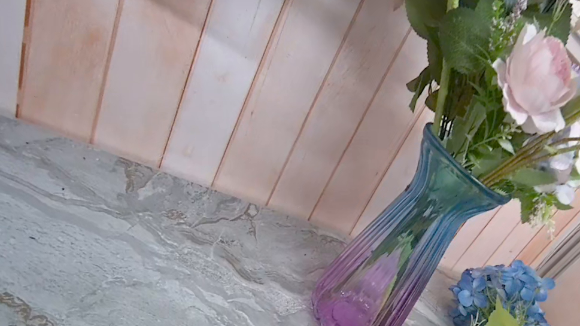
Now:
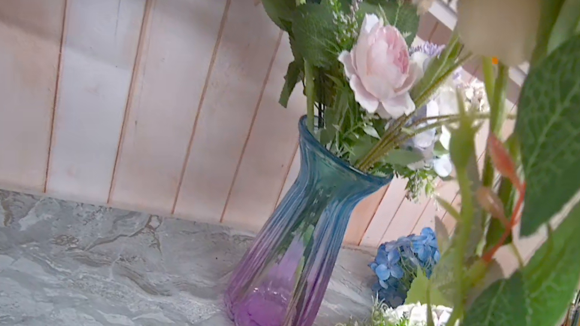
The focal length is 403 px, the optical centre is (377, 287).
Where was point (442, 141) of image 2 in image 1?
[578, 166]
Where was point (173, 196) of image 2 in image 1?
[270, 188]
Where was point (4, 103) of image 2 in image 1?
[143, 80]
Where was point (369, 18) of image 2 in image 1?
[529, 27]
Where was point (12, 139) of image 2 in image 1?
[143, 114]
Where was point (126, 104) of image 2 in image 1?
[247, 94]
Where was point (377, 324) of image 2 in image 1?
out of view
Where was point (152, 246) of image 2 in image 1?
[249, 233]
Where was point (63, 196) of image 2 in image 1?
[175, 173]
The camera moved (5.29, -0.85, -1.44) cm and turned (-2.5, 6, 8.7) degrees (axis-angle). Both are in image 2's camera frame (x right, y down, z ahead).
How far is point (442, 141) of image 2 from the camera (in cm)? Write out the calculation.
Same point in image 1: (578, 166)
Lens distortion: small, but non-square pixels can throw off triangulation
Estimated depth ~ 34.7 cm
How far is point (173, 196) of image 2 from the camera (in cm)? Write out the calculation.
Same point in image 1: (270, 188)
Lens distortion: small, but non-square pixels can throw off triangulation
Estimated depth ~ 54.3 cm
